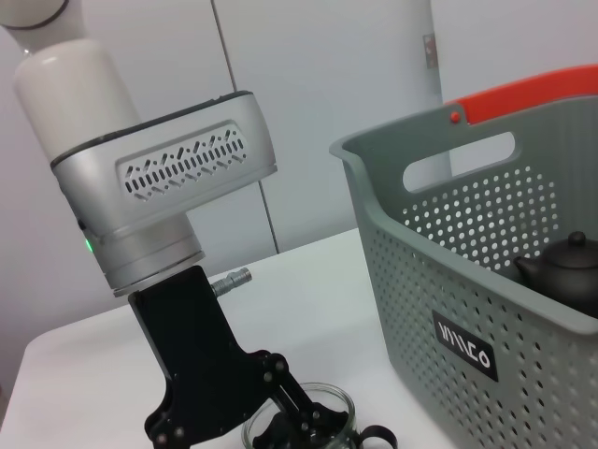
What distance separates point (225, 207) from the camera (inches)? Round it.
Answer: around 29 inches
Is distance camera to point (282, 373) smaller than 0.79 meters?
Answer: yes
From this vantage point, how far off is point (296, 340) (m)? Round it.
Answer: around 0.55 meters
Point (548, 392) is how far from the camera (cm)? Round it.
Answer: around 25 centimeters
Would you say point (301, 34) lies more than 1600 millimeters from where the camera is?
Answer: no
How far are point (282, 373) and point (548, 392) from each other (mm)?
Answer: around 153 millimeters
